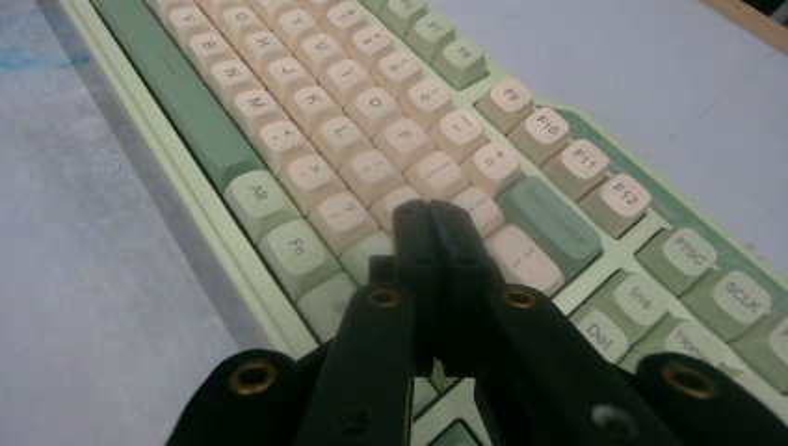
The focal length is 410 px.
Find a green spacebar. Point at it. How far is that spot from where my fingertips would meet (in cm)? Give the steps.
Where the fingertips would meet: pixel (425, 246), depth: about 11.2 cm
Green spacebar: pixel (225, 155), depth: about 13.8 cm
Forward = object depth - fingertip depth = 13.8 - 11.2 = 2.6 cm
Right of the fingertips: about -6.6 cm
Down from the fingertips: about -3.0 cm
Distance = sqrt(forward^2 + right^2 + down^2) = sqrt(2.6^2 + (-6.6)^2 + (-3.0)^2) = 7.7 cm
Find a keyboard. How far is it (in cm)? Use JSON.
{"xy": [320, 110], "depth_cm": 15.1}
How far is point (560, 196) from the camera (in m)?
0.15
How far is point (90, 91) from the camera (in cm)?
17.9
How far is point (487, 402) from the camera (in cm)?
7.2
